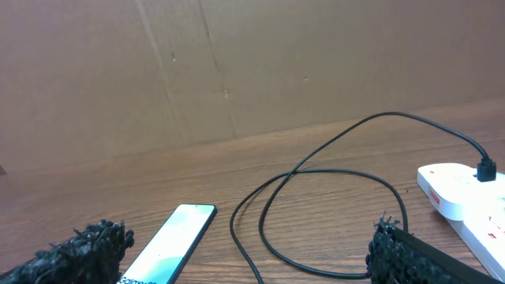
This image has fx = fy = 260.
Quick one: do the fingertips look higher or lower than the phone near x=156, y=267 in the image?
The fingertips are higher in the image.

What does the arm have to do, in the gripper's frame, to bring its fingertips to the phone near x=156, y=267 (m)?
In the end effector's own frame, reaching the phone near x=156, y=267 takes a move of 0.122 m to the left, 0.214 m down and 0.159 m forward.

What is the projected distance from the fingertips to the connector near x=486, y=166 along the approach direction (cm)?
Roughly 15.0 cm.

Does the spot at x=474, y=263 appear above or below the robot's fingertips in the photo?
The spot at x=474, y=263 appears below the robot's fingertips in the photo.

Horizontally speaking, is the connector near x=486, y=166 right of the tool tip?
yes

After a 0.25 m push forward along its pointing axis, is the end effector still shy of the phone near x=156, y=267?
no

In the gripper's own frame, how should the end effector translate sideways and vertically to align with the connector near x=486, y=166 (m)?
Shift 0.236 m to the right and 0.058 m down.

